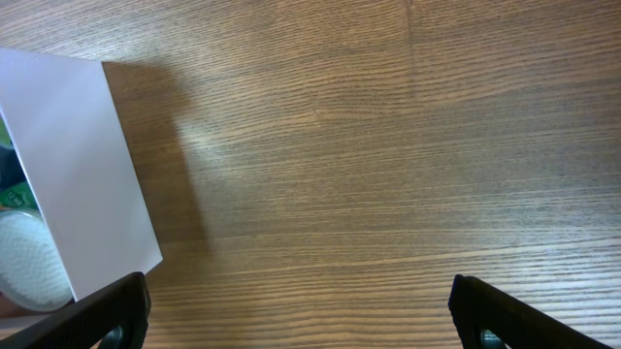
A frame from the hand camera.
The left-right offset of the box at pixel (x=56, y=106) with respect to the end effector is 17.8 cm left.
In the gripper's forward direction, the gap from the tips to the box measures 14.7 cm.
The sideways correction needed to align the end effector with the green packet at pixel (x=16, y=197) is 20.4 cm left.
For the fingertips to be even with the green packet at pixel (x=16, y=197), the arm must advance 11.7 cm.
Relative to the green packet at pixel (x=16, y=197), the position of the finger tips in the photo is lower.
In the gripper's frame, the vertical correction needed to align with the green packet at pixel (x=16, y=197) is 3.4 cm down.
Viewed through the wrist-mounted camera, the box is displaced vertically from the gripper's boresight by 2.3 cm up.
